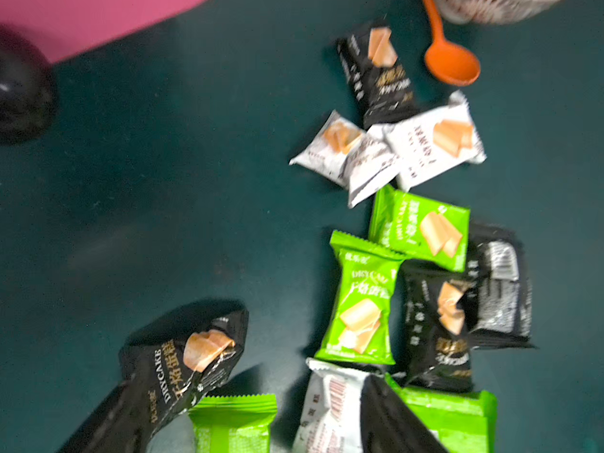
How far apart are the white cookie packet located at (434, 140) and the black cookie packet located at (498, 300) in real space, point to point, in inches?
About 4.5 inches
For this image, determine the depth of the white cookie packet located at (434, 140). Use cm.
About 24.2 centimeters
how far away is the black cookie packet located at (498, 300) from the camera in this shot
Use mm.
About 219 millimeters
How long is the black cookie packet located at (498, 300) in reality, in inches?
About 3.3 inches
